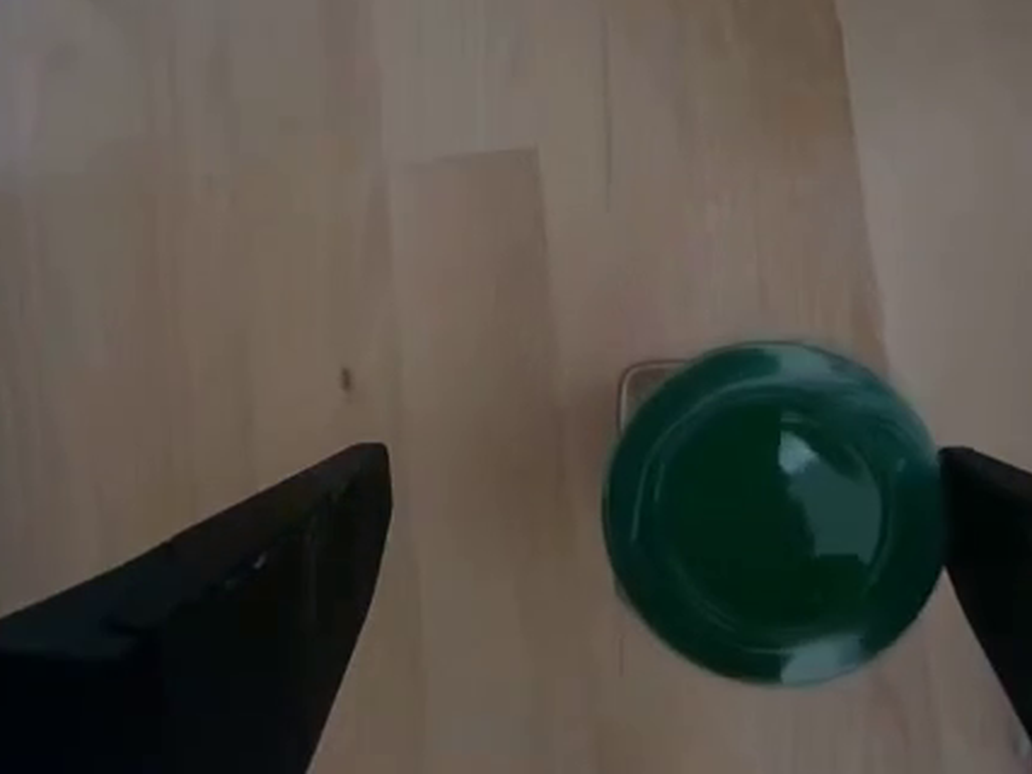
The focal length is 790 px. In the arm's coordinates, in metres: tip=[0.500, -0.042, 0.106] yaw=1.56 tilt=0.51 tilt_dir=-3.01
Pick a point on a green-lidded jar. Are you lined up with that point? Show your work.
Green-lidded jar: at (772, 492)
Going straight down, the gripper lands at: (664, 484)
Offset right in the picture ≈ 0.013 m
Offset up in the picture ≈ -0.001 m
Picture right, in the arm's axes = (cos(yaw), sin(yaw)) = (cos(1.56), sin(1.56)) = (0.011, 1.000)
Picture up, in the arm's axes = (-sin(yaw), cos(yaw)) = (-1.000, 0.011)
Move = offset right * picture right + offset up * picture up = 0.013 * (0.011, 1.000) + (-0.001) * (-1.000, 0.011) = (0.001, 0.013) m
Target = tip + move = (0.500, -0.042) + (0.001, 0.013) = (0.501, -0.029) m
Length of the move = sqrt(0.001^2 + 0.013^2) = 0.013 m
Lined up (within 0.02 m)? 0.013 < 0.02, so yes
